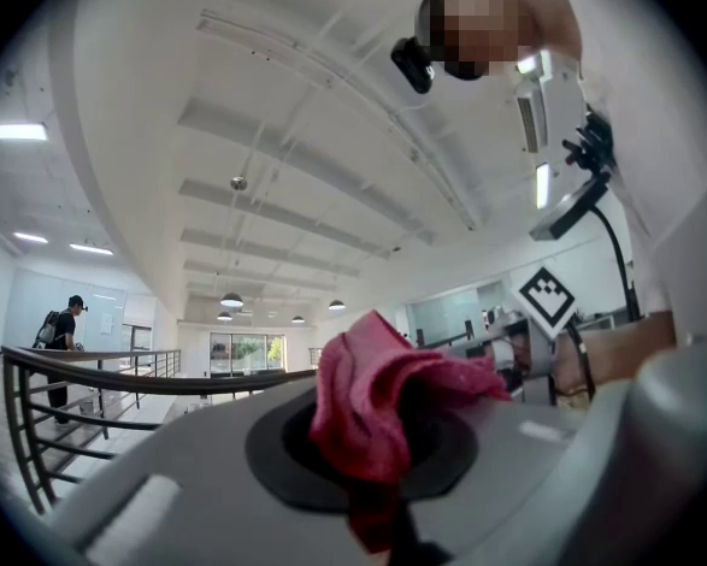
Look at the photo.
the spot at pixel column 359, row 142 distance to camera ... 191.5 cm
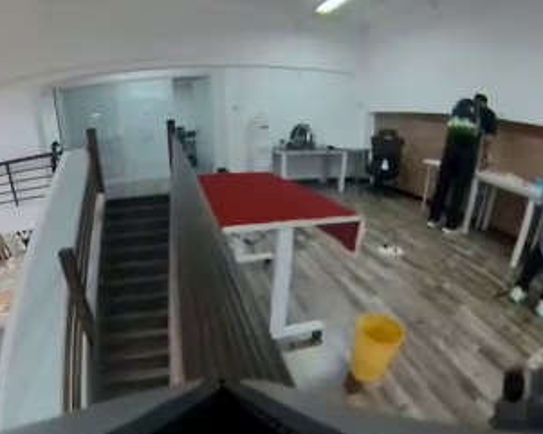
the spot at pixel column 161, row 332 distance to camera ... 270.2 cm
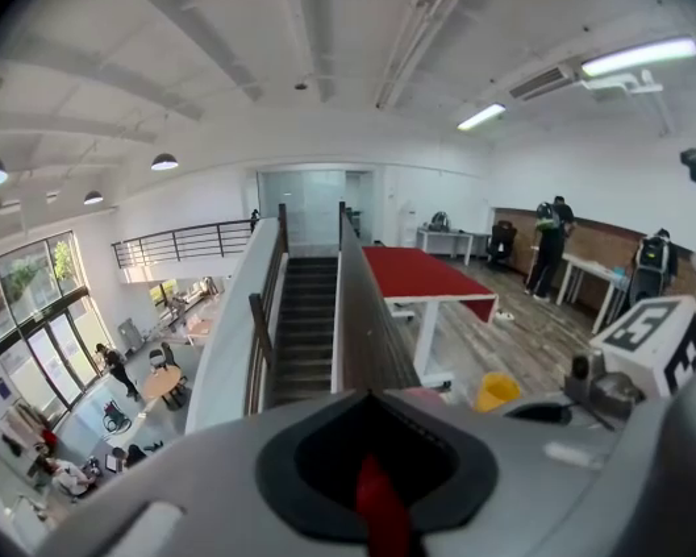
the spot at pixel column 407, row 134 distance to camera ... 342.6 cm
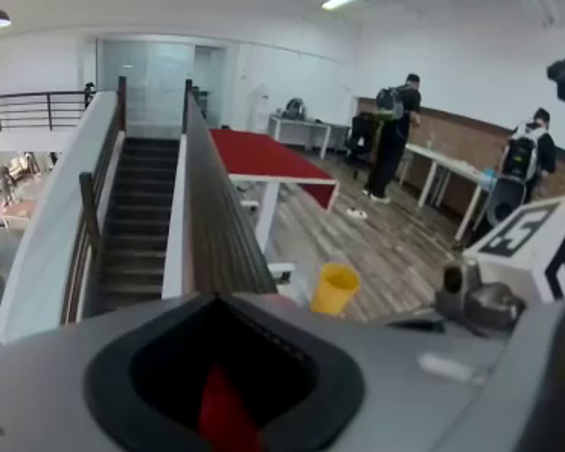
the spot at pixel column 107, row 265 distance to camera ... 240.0 cm
